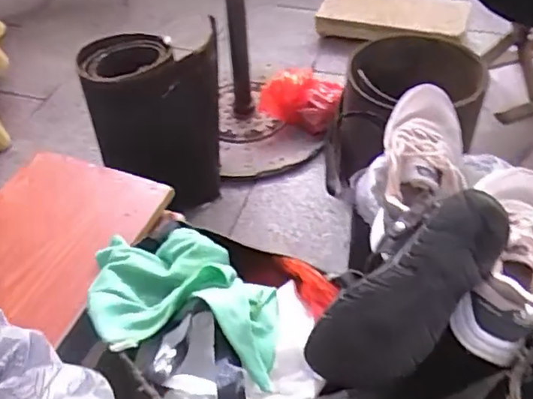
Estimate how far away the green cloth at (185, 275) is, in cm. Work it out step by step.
Edge pixels: (89, 286), (278, 334)
Real size across the line of sight ≈ 22.9 cm
Size in the image = √((278 − 89)² + (334 − 286)²) = 195 px
Focal length ≈ 550 px
Distance from the camera = focal length × real size / size in the image = 550 × 22.9 / 195 = 64.6 cm
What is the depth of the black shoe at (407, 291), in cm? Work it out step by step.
Edge pixels: (327, 383), (502, 209)
Real size across the line of sight ≈ 26.8 cm
Size in the image = √((502 − 327)² + (383 − 209)²) = 247 px
Distance from the camera = focal length × real size / size in the image = 550 × 26.8 / 247 = 59.7 cm
